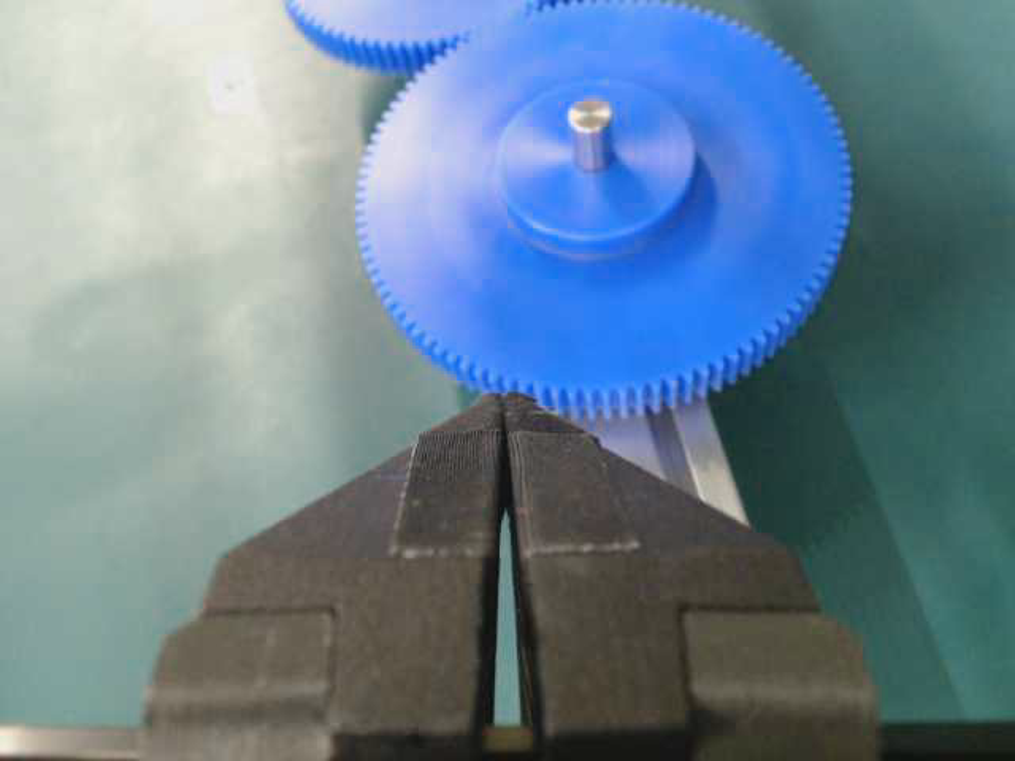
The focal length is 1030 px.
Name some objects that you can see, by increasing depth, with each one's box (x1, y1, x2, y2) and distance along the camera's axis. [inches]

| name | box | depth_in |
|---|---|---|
| metal shaft | [568, 98, 614, 171] | 11.2 |
| blue plastic gear | [357, 2, 852, 417] | 11.5 |

